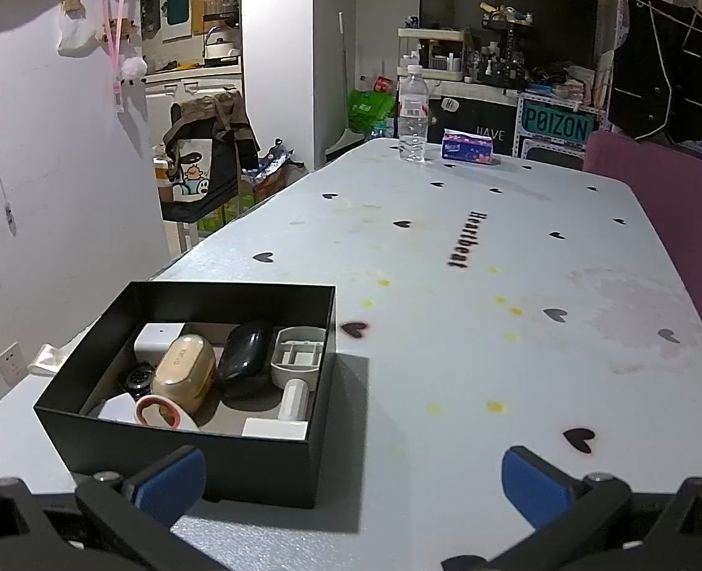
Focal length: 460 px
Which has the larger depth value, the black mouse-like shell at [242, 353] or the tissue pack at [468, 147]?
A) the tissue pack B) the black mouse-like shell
A) the tissue pack
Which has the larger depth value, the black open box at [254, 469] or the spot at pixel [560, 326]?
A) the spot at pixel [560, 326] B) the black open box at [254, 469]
A) the spot at pixel [560, 326]
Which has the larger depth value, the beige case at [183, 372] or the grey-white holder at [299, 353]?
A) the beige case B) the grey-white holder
B) the grey-white holder
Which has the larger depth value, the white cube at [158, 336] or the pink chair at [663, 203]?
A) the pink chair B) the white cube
A) the pink chair
